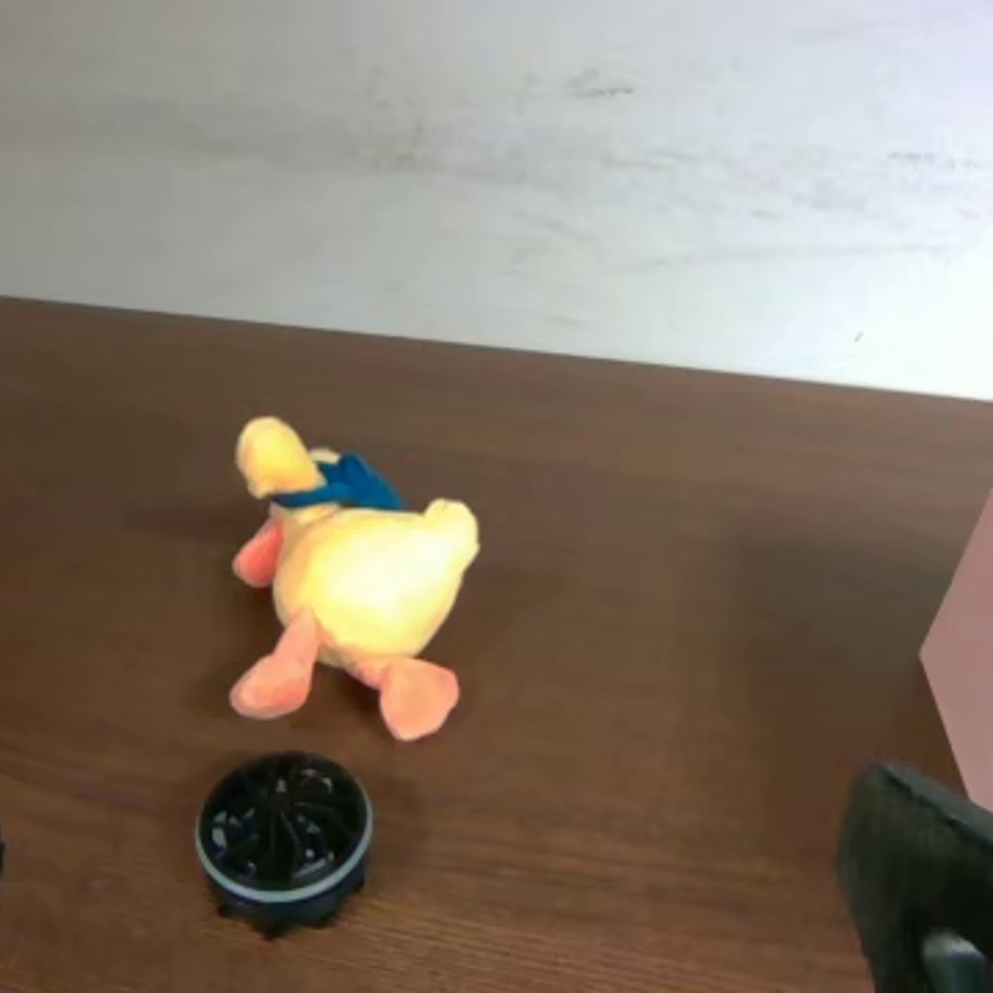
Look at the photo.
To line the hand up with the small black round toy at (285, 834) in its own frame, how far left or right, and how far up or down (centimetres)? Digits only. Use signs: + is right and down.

(-4.0, 12.8)

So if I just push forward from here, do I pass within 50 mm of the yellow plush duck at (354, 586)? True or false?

False

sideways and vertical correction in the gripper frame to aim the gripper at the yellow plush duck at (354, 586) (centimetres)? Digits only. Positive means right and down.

(-2.5, 9.6)

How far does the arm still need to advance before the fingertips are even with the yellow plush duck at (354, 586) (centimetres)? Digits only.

20.3

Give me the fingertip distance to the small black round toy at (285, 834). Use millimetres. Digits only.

179

